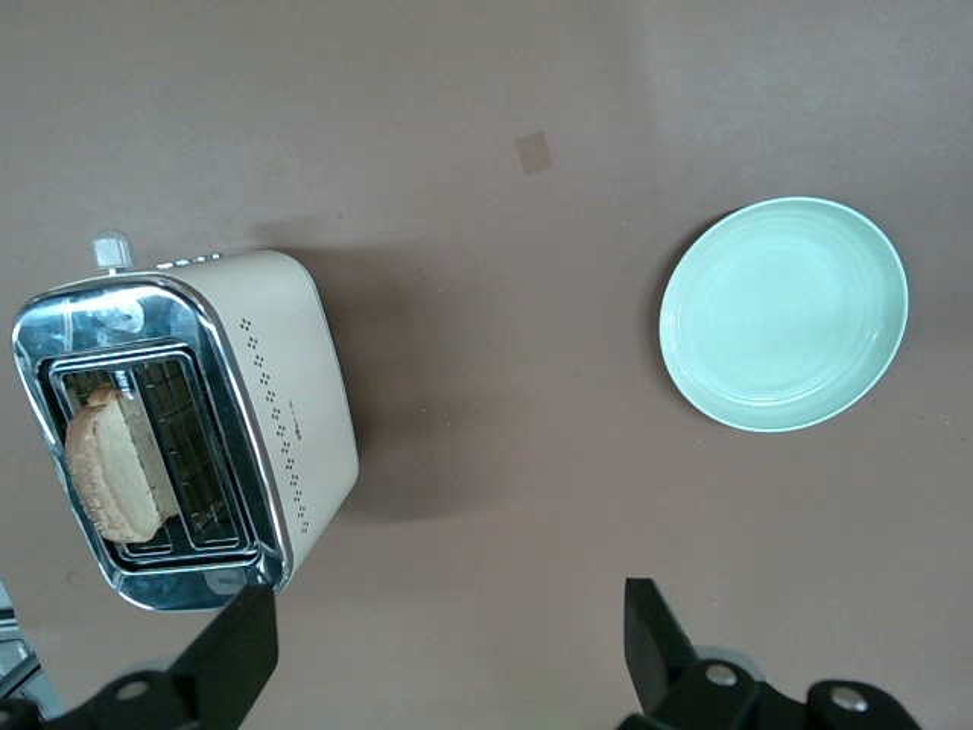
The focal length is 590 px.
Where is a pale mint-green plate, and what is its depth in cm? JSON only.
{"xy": [782, 320], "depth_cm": 50.5}
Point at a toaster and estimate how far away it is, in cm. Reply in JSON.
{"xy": [215, 341], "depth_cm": 37.0}
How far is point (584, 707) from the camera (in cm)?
66.1
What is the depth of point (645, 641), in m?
0.13
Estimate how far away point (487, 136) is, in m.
0.49
